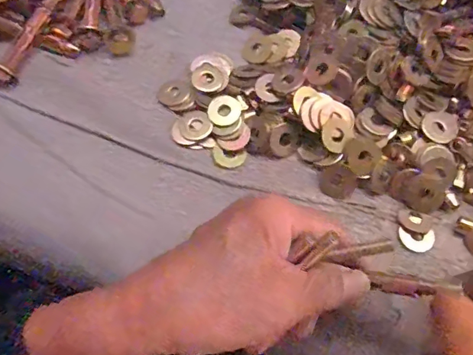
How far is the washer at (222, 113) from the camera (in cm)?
29.4
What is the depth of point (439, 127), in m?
0.28
